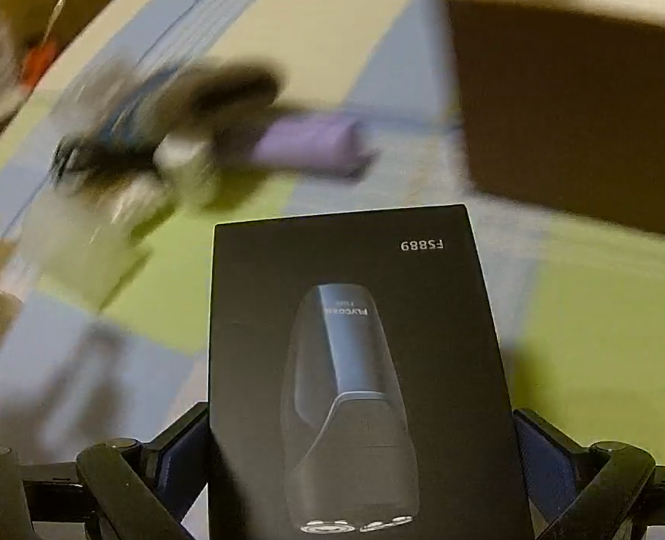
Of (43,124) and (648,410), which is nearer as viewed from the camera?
(648,410)

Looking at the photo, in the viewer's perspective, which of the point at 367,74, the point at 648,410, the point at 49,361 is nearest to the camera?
the point at 648,410

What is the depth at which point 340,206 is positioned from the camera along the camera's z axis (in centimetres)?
31.1

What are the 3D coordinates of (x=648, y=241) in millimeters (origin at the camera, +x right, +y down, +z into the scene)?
(151, -14, 248)

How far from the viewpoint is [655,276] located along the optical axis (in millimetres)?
238

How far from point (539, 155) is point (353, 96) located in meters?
0.15

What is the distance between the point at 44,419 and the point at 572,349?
270 millimetres

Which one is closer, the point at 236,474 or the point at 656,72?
the point at 236,474

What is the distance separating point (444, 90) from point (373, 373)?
262mm

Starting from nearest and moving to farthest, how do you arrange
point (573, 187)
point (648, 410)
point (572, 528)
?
point (572, 528) < point (648, 410) < point (573, 187)

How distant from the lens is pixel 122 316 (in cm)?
30.6

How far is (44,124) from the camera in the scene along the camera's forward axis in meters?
0.46

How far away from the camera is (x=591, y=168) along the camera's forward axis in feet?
0.76

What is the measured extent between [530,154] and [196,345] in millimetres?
184

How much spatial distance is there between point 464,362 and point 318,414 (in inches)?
1.37

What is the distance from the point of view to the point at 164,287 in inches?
12.23

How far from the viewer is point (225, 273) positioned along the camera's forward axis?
0.15 metres

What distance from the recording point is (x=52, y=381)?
0.960 ft

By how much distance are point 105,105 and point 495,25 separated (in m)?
0.28

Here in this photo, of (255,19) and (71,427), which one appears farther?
(255,19)

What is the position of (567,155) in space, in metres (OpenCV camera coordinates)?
(0.101, -0.050, 0.233)

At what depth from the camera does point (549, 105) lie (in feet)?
0.71

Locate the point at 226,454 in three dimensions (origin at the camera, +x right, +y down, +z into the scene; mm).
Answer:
(-24, 40, 121)
